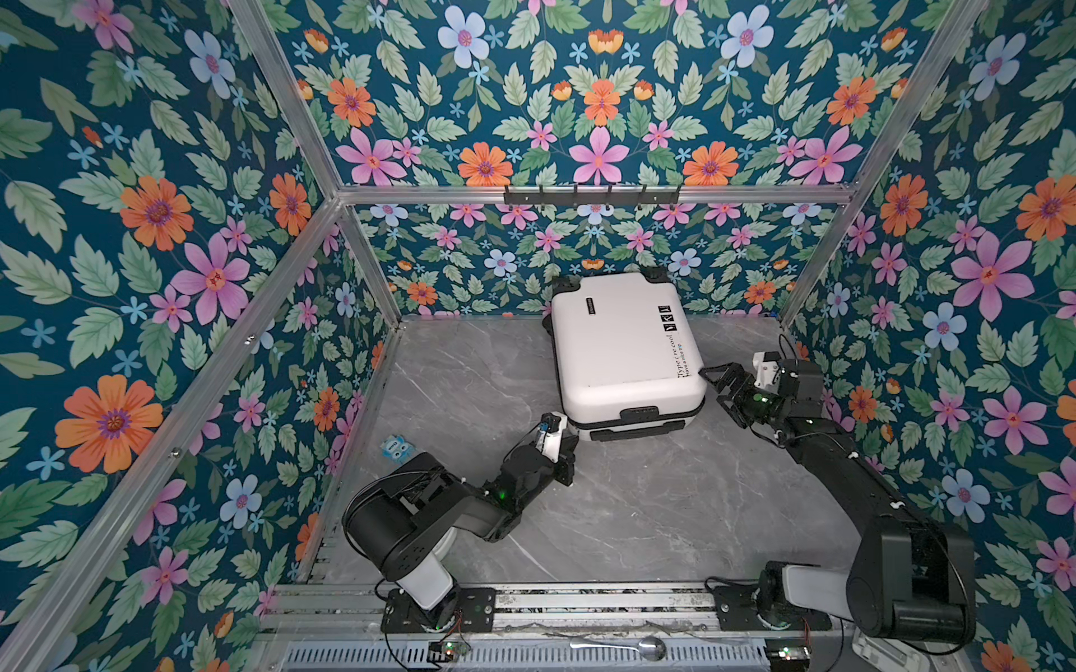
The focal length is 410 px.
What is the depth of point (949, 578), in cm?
43.7
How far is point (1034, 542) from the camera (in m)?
0.61
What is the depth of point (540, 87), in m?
0.78
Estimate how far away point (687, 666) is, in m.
0.70
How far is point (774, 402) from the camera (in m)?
0.72
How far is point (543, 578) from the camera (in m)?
0.79
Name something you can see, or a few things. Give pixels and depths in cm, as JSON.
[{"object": "metal spoon", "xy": [653, 649], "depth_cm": 68.7}, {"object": "black hook rail", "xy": [610, 196], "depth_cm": 92.4}]
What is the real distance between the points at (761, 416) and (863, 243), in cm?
53.8
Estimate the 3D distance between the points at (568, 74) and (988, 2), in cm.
69.3
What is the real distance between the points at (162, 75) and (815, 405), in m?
1.07
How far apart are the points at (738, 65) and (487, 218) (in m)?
0.60
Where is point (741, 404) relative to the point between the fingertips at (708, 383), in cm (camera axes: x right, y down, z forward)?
2.9, 3.2, -9.6
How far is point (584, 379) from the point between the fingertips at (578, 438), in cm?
14.0
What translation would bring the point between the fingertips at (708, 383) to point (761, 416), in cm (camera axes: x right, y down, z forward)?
5.2, 5.0, -12.7
